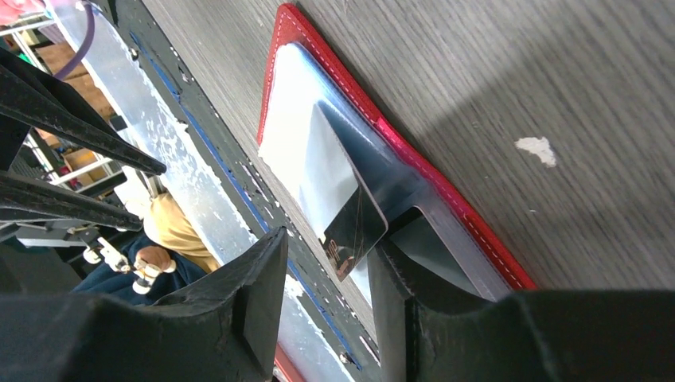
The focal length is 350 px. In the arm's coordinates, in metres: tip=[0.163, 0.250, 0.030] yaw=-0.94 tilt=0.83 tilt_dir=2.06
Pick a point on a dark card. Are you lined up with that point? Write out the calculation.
Dark card: at (356, 227)
Spot straight below the gripper: (338, 228)
Gap right in the image ≈ 0.011 m
Gap up in the image ≈ 0.010 m
Image right, in the arm's axes = (cos(yaw), sin(yaw)) = (cos(-0.94), sin(-0.94)) = (0.590, -0.808)
Image up, in the arm's axes = (-sin(yaw), cos(yaw)) = (0.808, 0.590)
Move = gap right · image right + gap up · image up = 0.011 · (0.590, -0.808) + 0.010 · (0.808, 0.590) = (0.015, -0.003) m
New position = tip + move = (0.163, 0.250) + (0.015, -0.003) = (0.178, 0.247) m
Length of the move = √(0.015² + (-0.003)²) = 0.015 m
Lined up (within 0.02 m)? 0.015 < 0.02, so yes
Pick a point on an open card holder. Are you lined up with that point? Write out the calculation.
Open card holder: at (358, 107)
Spot straight below the gripper: (338, 228)
Gap right in the image ≈ -0.001 m
Gap up in the image ≈ 0.054 m
Image right, in the arm's axes = (cos(yaw), sin(yaw)) = (cos(-0.94), sin(-0.94)) = (0.590, -0.808)
Image up, in the arm's axes = (-sin(yaw), cos(yaw)) = (0.808, 0.590)
Move = gap right · image right + gap up · image up = -0.001 · (0.590, -0.808) + 0.054 · (0.808, 0.590) = (0.043, 0.033) m
New position = tip + move = (0.163, 0.250) + (0.043, 0.033) = (0.206, 0.283) m
Length of the move = √(0.043² + 0.033²) = 0.054 m
Lined up (within 0.02 m)? 0.054 ≥ 0.02, so no
